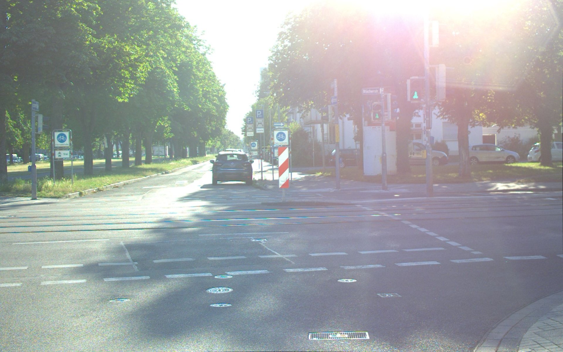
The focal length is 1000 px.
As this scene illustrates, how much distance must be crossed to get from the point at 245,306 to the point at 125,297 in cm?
139

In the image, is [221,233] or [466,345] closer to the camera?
[466,345]

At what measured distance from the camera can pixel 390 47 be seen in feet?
121

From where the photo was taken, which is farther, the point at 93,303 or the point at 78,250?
the point at 78,250

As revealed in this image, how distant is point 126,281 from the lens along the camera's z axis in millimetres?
11504

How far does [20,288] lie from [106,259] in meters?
2.46

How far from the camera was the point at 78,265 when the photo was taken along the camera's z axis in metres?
13.1

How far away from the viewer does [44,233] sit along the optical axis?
17466 millimetres

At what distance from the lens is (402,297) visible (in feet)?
33.2

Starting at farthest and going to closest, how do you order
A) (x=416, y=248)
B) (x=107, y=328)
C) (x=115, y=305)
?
(x=416, y=248) → (x=115, y=305) → (x=107, y=328)

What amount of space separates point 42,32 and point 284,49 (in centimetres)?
2057

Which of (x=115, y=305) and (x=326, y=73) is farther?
(x=326, y=73)

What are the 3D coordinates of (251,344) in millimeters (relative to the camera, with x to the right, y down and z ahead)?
(-226, 1352, 7941)

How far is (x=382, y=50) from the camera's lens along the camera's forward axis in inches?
1448

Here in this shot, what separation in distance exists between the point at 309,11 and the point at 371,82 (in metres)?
12.2

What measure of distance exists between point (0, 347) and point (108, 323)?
1.24 meters

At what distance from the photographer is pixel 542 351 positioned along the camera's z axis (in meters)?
7.43

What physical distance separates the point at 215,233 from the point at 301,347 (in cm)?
895

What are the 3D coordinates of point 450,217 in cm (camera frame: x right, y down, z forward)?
(320, 84, 1879)

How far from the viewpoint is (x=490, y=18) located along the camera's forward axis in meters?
31.8

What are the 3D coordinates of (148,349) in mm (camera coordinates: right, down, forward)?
(-1021, 1371, 7832)

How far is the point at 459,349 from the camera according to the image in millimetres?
7657

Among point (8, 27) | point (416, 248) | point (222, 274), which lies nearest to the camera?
point (222, 274)
